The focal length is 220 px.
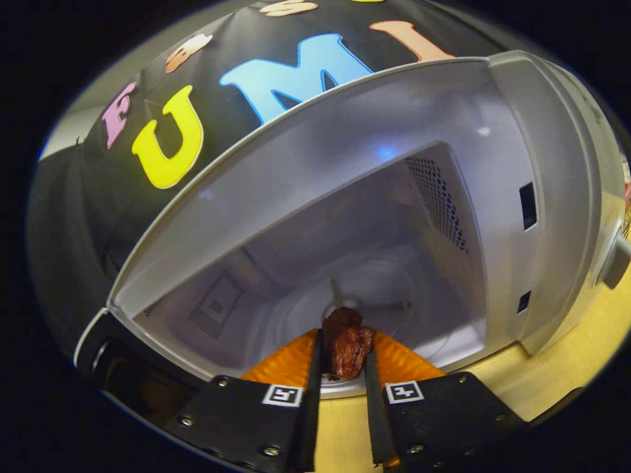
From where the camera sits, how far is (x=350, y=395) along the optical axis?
0.142 m

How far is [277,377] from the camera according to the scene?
75 mm

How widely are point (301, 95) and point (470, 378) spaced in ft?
1.851

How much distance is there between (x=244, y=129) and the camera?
17.04 inches

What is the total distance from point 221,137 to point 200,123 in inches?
3.97

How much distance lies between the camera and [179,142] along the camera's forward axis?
17.84 inches

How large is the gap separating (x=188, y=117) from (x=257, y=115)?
0.224 meters

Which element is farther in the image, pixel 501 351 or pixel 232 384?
pixel 501 351

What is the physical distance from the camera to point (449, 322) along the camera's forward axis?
136 mm

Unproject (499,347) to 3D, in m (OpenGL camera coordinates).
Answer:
(0.140, -0.099, -0.098)

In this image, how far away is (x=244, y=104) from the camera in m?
0.409

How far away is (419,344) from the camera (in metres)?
0.140

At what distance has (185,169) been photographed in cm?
47.8

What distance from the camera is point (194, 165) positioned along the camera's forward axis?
0.471 metres

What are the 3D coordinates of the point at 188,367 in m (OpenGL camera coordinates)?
(-0.129, -0.140, -0.142)

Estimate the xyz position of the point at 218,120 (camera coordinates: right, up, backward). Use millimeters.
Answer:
(-254, 334, -427)

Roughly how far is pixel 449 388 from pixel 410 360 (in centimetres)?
3.6

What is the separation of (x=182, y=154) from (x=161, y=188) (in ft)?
0.439

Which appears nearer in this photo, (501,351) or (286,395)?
(286,395)

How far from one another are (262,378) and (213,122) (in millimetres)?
588
